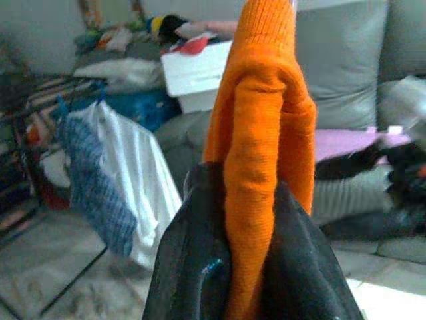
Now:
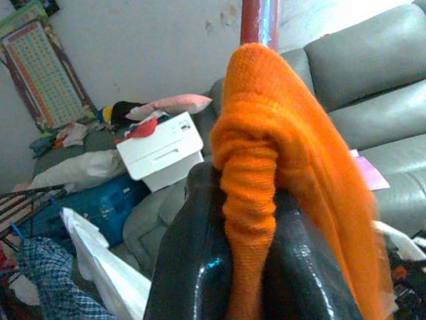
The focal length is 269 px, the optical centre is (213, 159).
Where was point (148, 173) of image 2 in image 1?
[186, 92]
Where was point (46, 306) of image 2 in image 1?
[74, 179]
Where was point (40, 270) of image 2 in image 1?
[75, 147]
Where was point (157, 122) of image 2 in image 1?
[206, 43]
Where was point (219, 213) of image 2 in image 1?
on the gripper
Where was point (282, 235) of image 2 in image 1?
on the gripper
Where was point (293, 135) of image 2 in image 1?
moved
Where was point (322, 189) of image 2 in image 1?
moved
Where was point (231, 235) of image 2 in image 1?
on the gripper
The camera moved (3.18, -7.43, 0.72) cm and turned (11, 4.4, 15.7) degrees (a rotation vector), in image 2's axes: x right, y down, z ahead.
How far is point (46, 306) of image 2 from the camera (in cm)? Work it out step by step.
Same point in image 1: (74, 179)
Lens distortion: small
With the camera's turn undone = (74, 179) rotated by (-11, -4.4, -15.7) degrees = (58, 278)
Disparity in y = 278 − 306 = -28 px
Pixels from centre = 278 − 159 = 119 px
Depth = (focal length × move down − pixels from centre × move ahead) ÷ disparity = (269 × (-7.43) − 119 × 0.72) ÷ (-28) = (-1998.67 − 85.68) ÷ (-28) = -2084.35 ÷ (-28) = 74.4 cm
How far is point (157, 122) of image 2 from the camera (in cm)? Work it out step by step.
Same point in image 1: (206, 43)
Lens distortion: small
With the camera's turn undone = (206, 43) rotated by (-11, -4.4, -15.7) degrees = (164, 107)
Disparity in y = 107 − 122 = -15 px
Pixels from centre = 107 − 159 = -52 px
Depth = (focal length × move down − pixels from centre × move ahead) ÷ disparity = (269 × (-7.43) − (-52) × 0.72) ÷ (-15) = (-1998.67 − (-37.44)) ÷ (-15) = -1961.23 ÷ (-15) = 130.7 cm
